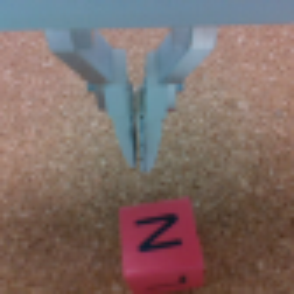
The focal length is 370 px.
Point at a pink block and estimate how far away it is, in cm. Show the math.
Pixel: (162, 250)
Opposite edges: (124, 252), (197, 241)
Span in pixels = √((197 - 124)² + (252 - 241)²) = 74 px
True span ≈ 3.3 cm
Depth = focal length × true span / span in pixels = 370 × 3.3 / 74 = 16.5 cm
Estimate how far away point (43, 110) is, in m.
0.266
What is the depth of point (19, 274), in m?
0.198
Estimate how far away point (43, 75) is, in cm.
28.7
